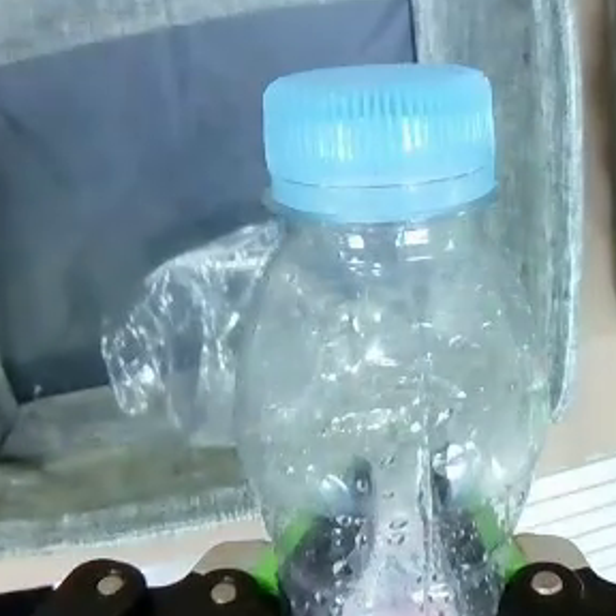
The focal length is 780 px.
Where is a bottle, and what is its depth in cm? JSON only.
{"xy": [392, 366], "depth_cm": 10.1}
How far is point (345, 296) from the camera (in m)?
0.10
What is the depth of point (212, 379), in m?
0.34
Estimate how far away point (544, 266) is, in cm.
30.8
